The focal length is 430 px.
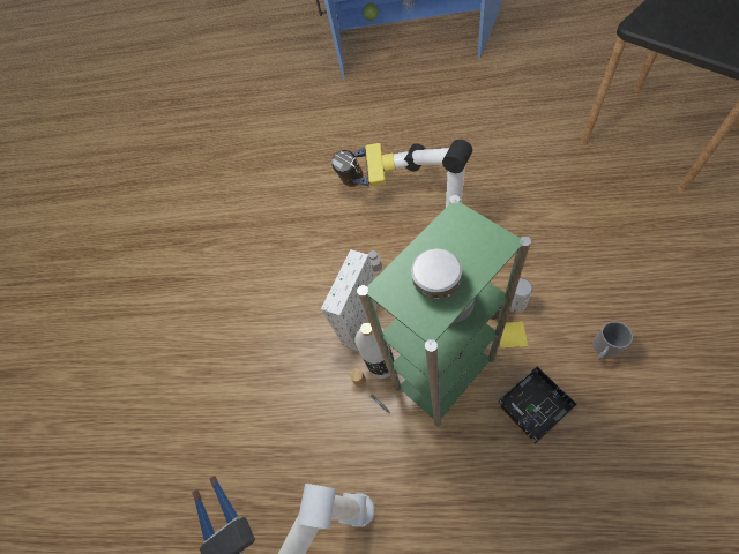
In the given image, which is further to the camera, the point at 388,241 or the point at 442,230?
the point at 388,241

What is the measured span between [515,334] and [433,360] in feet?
2.358

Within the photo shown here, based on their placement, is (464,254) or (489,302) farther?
(489,302)

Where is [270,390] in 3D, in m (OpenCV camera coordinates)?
(-0.320, 0.369, 1.398)

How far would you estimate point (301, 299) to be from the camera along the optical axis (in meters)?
1.545

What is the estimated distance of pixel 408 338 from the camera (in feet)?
3.090

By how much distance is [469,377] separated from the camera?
131.4 cm

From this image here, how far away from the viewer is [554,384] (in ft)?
4.058

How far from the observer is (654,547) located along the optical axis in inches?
41.48

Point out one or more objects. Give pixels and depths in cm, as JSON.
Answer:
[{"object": "jar", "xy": [346, 167], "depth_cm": 143.6}, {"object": "box", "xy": [346, 298], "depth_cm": 118.5}, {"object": "bottle", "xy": [372, 352], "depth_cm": 115.6}, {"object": "tray", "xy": [536, 404], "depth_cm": 125.1}]

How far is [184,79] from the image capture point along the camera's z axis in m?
2.322

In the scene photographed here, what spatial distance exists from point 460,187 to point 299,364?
0.764m

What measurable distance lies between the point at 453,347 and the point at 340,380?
0.566m

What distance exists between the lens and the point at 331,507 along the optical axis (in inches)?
31.56

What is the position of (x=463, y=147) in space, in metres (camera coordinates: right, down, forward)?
(0.259, -0.358, 1.186)

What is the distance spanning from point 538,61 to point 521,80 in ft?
0.475

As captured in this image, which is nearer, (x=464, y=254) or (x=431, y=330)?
(x=431, y=330)

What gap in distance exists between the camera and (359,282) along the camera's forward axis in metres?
1.240
